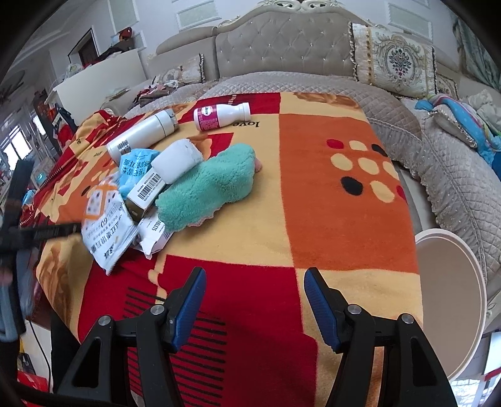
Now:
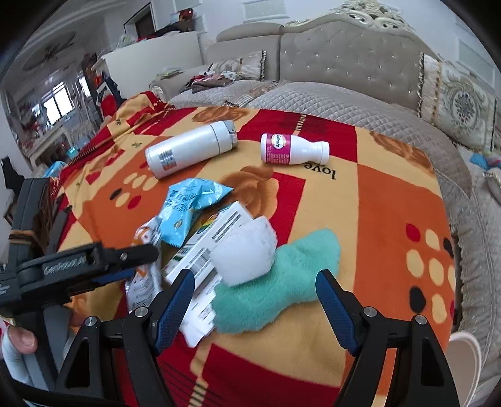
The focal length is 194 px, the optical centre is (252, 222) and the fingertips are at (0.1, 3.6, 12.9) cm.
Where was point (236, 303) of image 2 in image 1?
[172, 195]
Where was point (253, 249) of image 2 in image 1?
[178, 151]
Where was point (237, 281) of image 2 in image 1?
[171, 178]
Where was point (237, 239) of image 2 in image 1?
[168, 150]
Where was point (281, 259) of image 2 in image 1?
[205, 163]
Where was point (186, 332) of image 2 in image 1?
[143, 246]
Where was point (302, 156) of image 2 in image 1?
[229, 117]
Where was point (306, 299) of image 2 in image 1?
[234, 192]
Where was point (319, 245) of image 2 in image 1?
[232, 148]
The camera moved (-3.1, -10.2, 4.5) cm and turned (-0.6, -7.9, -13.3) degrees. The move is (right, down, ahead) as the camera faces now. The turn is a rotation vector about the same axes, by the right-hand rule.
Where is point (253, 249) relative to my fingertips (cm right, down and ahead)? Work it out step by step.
Same point in image 1: (178, 151)
Lens distortion: too large to triangulate
Depth ≈ 13.1 cm
Right of the camera = (x - centre x) * depth / focal length = (253 - 252) * 13.1 / 194 = 0.1 cm
Down from the camera = (y - centre y) * depth / focal length = (249 - 222) * 13.1 / 194 = 1.8 cm
Offset = (right, down, depth) - fingertips = (0.1, 1.8, 13.1) - (0.1, 3.6, 12.9) = (0.0, -1.8, 0.2) cm
Between the fingers? maybe
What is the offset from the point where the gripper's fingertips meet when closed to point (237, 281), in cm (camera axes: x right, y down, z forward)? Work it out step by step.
Same point in image 1: (171, 178)
Lens distortion: too large to triangulate
Depth ≈ 13.3 cm
Right of the camera ≈ -1.1 cm
Down from the camera ≈ 4.2 cm
Offset = (right, down, depth) - fingertips = (-1.1, 4.2, 13.3) - (0.1, 3.6, 12.9) = (-1.2, 0.6, 0.4) cm
Between the fingers? yes
